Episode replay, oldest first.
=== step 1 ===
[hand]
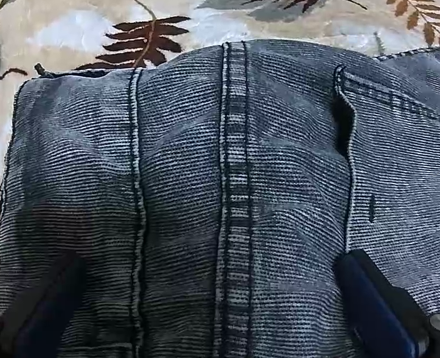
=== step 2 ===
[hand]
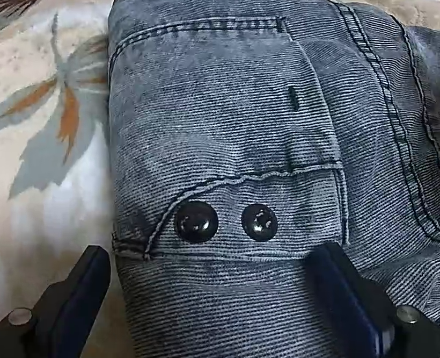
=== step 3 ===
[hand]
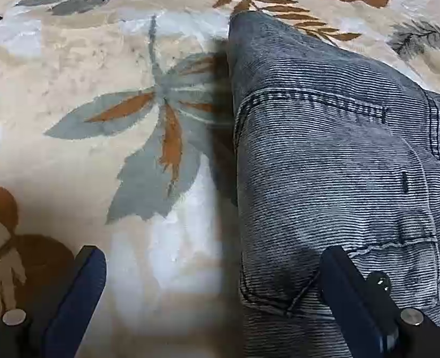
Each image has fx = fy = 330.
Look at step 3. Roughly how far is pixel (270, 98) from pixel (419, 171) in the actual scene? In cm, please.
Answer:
8.9 cm
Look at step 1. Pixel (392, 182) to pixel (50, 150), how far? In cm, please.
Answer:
13.5 cm
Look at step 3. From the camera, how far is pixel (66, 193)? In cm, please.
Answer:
16.3 cm
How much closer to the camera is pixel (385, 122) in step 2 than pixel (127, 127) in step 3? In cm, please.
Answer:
5.6 cm
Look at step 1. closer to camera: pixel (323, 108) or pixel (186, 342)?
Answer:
Pixel (186, 342)
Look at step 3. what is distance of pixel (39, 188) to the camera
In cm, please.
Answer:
16.0 cm
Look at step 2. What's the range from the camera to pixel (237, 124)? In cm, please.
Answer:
12.4 cm
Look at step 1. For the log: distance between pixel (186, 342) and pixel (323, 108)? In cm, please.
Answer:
9.8 cm
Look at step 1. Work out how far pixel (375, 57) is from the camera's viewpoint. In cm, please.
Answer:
18.7 cm
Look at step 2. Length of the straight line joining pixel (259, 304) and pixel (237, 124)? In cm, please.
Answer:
6.6 cm
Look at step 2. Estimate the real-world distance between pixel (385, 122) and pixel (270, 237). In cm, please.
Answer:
7.8 cm
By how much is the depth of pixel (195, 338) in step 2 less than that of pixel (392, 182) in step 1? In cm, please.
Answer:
2.5 cm
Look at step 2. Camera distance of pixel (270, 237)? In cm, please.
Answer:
10.9 cm
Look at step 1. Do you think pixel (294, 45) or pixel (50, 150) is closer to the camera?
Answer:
Pixel (50, 150)
